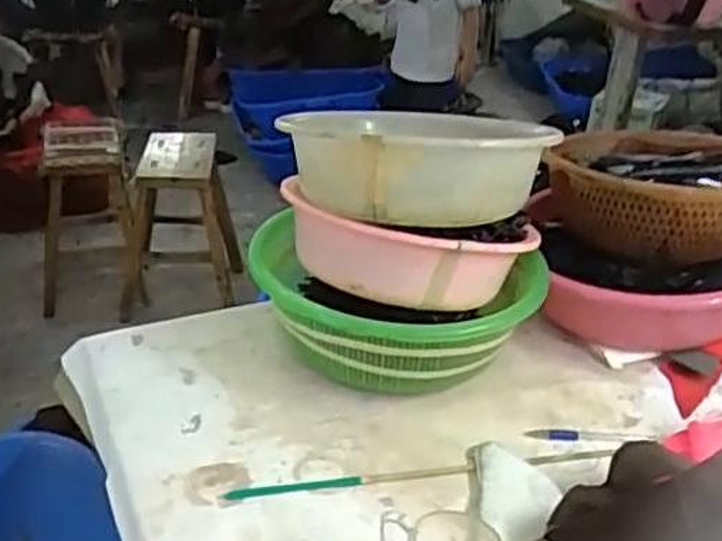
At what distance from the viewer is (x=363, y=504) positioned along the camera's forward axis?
0.787 m

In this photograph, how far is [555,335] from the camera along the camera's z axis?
3.370 ft

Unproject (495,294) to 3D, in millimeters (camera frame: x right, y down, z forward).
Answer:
(148, 27, 939)

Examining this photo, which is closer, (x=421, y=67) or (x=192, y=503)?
(x=192, y=503)

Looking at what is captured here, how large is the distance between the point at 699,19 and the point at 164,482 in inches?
76.66

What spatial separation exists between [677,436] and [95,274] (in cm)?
184.2

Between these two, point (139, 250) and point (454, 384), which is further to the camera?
point (139, 250)

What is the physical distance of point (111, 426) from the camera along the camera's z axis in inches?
34.62

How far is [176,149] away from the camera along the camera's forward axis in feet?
6.923

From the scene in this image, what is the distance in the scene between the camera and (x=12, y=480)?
3.084 ft

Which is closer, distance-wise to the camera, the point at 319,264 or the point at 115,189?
the point at 319,264

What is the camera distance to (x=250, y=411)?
90.0 centimetres

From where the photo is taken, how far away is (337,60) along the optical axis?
110.20 inches

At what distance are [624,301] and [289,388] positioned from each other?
38.0 cm

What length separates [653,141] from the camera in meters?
1.152

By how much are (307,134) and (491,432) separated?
0.362 m

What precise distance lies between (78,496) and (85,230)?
162.0 cm

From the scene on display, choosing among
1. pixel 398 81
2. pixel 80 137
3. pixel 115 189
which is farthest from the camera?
pixel 398 81

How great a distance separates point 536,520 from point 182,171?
1542 mm

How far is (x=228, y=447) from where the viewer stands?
0.842 meters

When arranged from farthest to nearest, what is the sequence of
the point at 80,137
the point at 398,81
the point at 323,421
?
the point at 398,81
the point at 80,137
the point at 323,421

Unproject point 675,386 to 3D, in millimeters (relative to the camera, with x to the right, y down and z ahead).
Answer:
(351, 130, 962)

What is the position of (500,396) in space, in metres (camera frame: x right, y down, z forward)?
(0.157, 0.142, 0.955)
